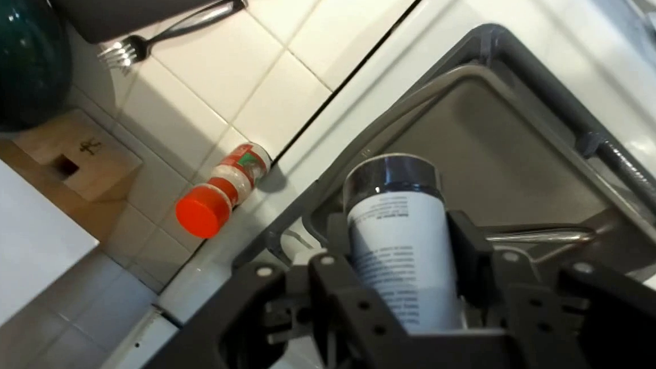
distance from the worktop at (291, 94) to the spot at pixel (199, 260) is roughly 320 millimetres
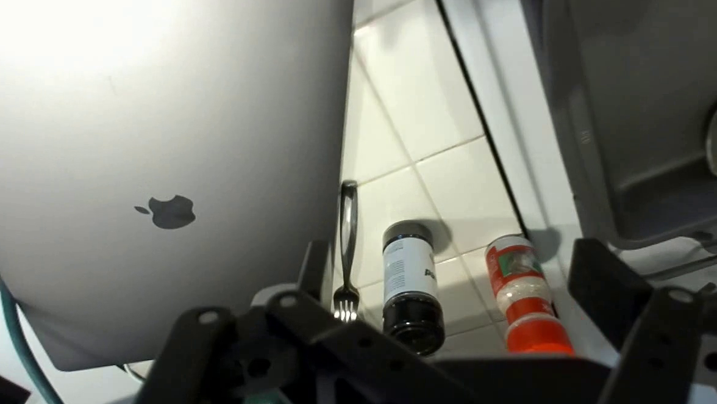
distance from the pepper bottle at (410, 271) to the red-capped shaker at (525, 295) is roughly 93 millimetres
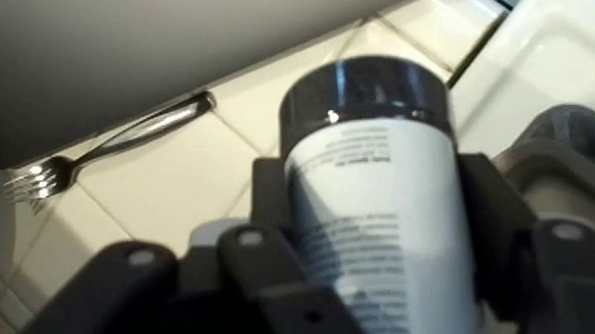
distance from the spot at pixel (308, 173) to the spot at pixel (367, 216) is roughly 18 millimetres
